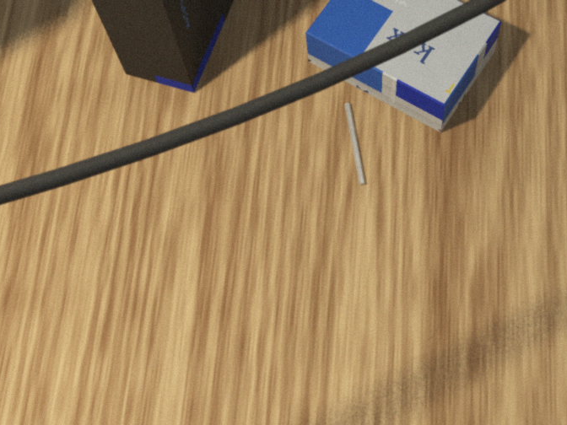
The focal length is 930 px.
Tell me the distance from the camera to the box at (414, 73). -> 0.439 meters
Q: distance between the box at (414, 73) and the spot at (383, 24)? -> 0.032 meters
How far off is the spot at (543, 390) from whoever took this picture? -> 0.406 meters
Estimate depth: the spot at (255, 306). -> 0.431 meters
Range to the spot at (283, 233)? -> 0.444 meters
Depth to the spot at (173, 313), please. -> 0.433 meters
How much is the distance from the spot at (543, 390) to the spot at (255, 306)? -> 0.135 meters
